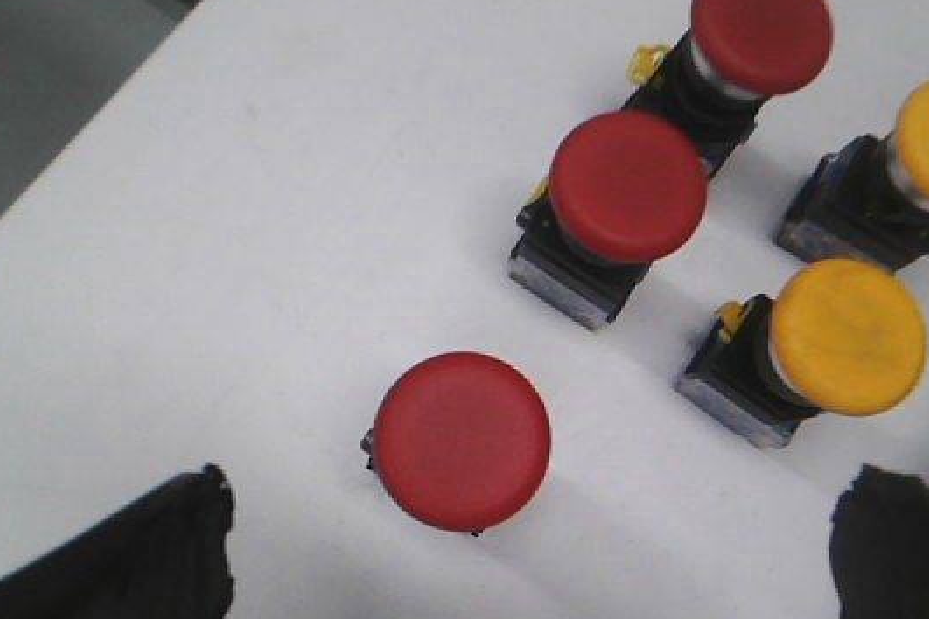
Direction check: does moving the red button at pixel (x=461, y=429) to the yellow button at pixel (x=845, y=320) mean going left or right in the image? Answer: right
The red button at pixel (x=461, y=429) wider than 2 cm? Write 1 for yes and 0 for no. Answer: 1
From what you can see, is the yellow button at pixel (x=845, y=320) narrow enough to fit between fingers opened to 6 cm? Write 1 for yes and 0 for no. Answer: 1
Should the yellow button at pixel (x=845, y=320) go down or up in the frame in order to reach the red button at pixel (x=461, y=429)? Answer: down
